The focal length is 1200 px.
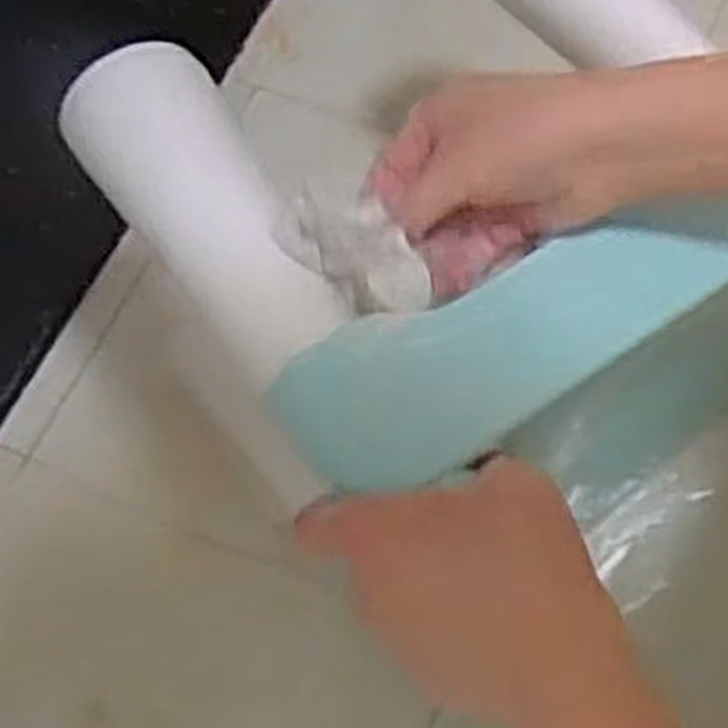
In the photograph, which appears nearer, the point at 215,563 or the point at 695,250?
the point at 695,250

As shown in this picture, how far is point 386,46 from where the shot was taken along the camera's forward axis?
858 mm

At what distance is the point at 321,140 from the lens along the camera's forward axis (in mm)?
877

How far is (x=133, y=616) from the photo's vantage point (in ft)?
2.488

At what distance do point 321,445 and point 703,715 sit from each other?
32.9 cm

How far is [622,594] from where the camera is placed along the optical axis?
0.694 m

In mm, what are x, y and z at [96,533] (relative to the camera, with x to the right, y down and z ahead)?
(-157, 97, 778)

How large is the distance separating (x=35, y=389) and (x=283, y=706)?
25.9cm

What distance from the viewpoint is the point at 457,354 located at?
472mm

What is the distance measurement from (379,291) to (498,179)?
7.0cm

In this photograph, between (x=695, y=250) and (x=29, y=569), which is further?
(x=29, y=569)

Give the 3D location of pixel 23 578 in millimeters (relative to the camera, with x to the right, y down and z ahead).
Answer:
(-198, 122, 778)

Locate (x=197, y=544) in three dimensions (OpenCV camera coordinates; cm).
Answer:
(-9.6, 10.3, 76.3)

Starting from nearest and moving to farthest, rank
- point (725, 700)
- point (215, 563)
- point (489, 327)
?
point (489, 327), point (725, 700), point (215, 563)

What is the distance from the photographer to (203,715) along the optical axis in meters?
0.727

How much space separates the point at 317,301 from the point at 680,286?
0.486 feet

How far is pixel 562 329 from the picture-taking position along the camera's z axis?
476 mm

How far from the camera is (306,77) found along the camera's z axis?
87.1cm

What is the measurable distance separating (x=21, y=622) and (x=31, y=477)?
0.086 m

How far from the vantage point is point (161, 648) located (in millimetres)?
747

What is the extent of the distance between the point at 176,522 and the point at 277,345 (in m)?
0.302

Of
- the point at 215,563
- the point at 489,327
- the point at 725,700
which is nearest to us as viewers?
the point at 489,327
